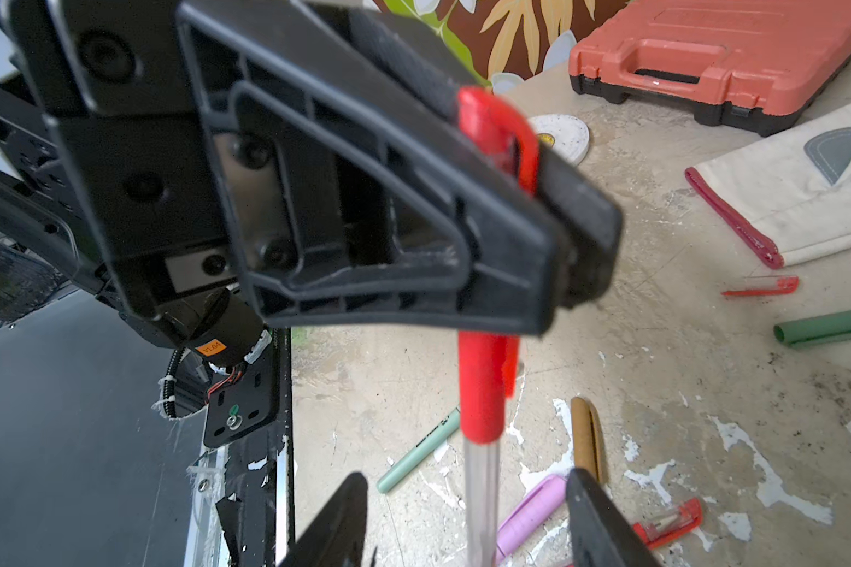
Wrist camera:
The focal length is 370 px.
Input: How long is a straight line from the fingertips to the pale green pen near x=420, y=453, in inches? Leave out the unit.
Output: 8
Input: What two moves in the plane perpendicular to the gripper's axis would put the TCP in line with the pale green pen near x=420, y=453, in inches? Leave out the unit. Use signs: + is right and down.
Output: -1, 6
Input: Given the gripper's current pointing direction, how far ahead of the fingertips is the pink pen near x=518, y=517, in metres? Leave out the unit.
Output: 0.09
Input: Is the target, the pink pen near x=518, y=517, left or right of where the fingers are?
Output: right
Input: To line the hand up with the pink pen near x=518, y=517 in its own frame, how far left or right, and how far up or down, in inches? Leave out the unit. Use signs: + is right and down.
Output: 1, 6
